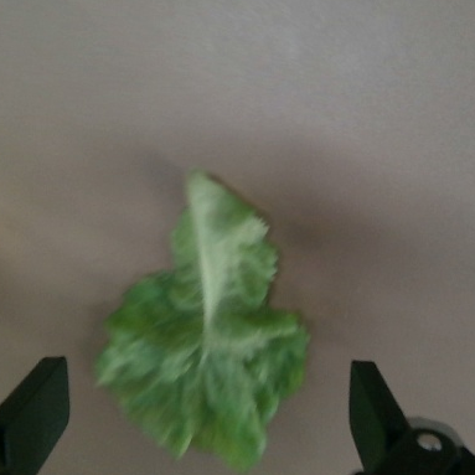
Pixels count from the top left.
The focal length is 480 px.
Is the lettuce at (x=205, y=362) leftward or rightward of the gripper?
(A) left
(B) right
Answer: A
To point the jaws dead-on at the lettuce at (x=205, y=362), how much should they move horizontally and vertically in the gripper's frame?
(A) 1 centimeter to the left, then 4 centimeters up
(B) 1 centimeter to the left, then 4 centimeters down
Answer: B
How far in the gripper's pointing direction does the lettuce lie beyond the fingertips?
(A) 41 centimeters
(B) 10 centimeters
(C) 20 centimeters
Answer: B
